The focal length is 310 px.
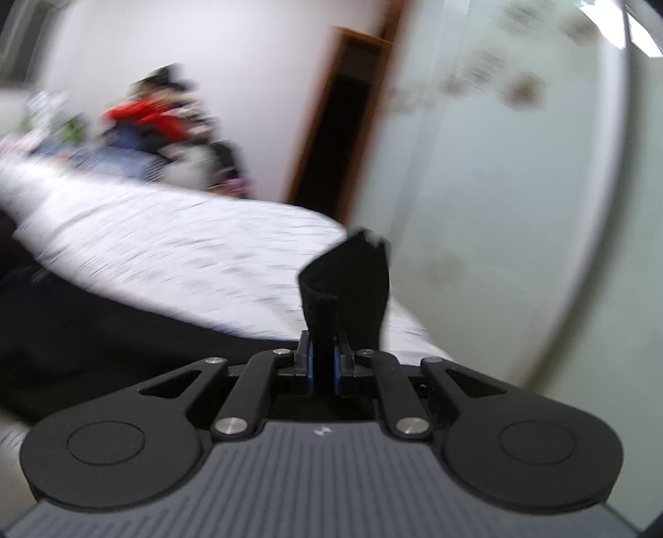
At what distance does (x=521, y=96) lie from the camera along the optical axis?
52.6 cm

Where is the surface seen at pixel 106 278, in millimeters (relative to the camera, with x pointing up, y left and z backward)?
(-14, 258, -302)

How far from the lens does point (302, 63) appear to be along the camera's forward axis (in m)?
2.45

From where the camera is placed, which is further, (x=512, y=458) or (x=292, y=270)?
(x=292, y=270)

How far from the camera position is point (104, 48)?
186.6 cm

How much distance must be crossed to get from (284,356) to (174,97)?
8.907 ft

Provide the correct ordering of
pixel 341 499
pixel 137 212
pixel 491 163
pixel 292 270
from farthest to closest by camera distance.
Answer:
1. pixel 491 163
2. pixel 137 212
3. pixel 292 270
4. pixel 341 499

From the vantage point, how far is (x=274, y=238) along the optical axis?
570mm

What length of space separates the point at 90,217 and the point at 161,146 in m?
1.88

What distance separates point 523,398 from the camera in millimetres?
61

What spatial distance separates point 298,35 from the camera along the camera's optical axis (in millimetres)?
2325

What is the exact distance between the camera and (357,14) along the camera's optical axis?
232.0 cm

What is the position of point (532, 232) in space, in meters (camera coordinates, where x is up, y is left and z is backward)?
(0.063, -0.394, -0.488)

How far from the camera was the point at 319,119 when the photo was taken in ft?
9.27

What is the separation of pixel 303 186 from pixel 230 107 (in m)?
1.15

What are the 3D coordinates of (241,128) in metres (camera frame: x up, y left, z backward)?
(1.266, 0.760, -2.576)

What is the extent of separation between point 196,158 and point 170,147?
0.784 feet

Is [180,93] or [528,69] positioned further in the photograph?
[180,93]

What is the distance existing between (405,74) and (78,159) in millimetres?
1727

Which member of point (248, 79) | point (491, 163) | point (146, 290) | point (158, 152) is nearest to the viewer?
point (146, 290)

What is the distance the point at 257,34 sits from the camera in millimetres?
2242

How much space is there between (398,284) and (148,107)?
83.85 inches

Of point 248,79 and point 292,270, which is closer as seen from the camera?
point 292,270
